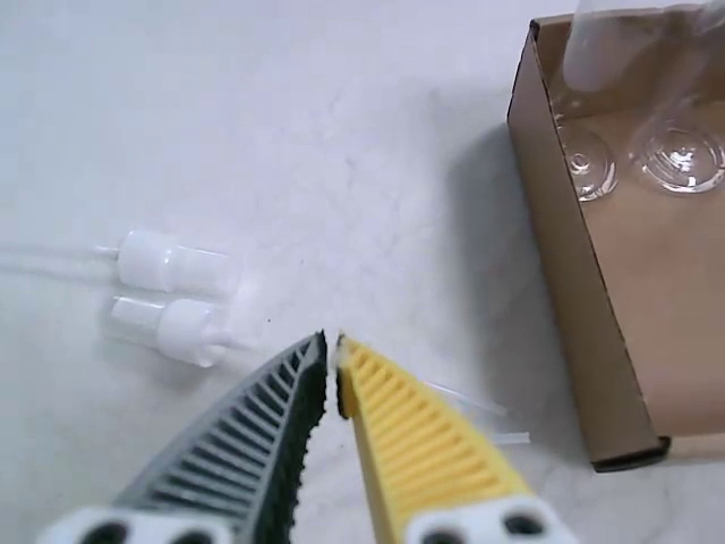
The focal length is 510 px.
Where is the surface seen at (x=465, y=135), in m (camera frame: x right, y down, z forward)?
(0.051, -0.071, 0.256)

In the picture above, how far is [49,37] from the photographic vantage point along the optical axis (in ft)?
1.108

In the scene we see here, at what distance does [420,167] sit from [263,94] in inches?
3.97

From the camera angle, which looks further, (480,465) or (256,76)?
(256,76)

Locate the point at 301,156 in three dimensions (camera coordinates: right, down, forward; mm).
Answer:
(-31, -62, 261)

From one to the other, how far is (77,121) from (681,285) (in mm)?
318

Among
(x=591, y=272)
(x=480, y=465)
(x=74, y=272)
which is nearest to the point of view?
(x=480, y=465)

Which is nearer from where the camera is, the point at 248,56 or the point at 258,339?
the point at 258,339

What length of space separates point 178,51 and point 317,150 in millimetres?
122

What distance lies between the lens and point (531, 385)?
0.202 m

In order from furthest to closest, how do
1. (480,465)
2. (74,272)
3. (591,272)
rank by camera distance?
1. (74,272)
2. (591,272)
3. (480,465)

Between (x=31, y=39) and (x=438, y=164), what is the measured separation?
294mm

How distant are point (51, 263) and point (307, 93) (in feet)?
0.510

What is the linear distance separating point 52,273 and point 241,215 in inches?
3.68

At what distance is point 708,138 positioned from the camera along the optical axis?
0.237 m

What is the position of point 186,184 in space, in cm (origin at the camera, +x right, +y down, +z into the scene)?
(-8.9, -4.7, 25.9)

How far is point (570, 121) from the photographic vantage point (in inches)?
9.83

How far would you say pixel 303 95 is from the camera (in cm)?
27.9

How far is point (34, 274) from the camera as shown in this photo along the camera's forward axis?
0.806 ft

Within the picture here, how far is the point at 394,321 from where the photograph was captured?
21.7cm

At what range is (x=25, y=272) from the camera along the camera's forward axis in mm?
247

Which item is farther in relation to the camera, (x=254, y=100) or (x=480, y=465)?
(x=254, y=100)

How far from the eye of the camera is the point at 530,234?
233 mm
